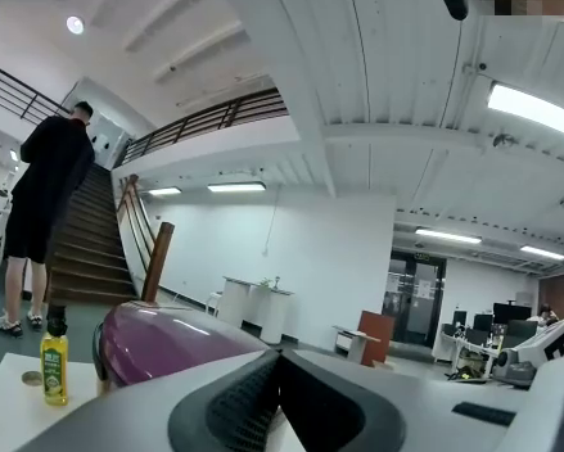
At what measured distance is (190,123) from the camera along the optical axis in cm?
357.8

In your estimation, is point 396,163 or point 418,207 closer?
point 396,163

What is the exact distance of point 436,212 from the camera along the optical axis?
298.2cm

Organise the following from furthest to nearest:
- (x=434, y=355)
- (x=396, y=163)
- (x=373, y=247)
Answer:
1. (x=434, y=355)
2. (x=373, y=247)
3. (x=396, y=163)

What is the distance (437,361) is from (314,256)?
442.5cm

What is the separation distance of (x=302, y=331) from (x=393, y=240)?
2849 mm

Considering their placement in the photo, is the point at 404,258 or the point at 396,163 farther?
the point at 404,258

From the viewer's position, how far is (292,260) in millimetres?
3008

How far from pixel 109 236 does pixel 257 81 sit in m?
5.362

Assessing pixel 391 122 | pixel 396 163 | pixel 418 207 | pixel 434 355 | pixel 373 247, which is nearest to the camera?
pixel 391 122

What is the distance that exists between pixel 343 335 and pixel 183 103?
8.157m

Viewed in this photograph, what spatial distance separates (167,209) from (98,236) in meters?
2.231

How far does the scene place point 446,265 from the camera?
4.175 meters

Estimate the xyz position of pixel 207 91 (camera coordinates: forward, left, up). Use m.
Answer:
(5.514, 2.314, 4.379)

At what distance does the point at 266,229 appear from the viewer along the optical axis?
3.369 m

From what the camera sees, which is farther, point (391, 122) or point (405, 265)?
point (405, 265)

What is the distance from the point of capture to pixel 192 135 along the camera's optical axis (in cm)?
335.9

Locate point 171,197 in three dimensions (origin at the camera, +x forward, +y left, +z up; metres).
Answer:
(4.722, 2.884, 0.825)

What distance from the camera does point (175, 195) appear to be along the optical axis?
4.670m

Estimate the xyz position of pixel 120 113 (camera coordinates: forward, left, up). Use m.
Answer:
(4.722, 4.985, 3.745)

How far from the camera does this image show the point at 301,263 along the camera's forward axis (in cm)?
293.5

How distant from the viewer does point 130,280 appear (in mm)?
2353

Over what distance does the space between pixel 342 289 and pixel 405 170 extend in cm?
184.0
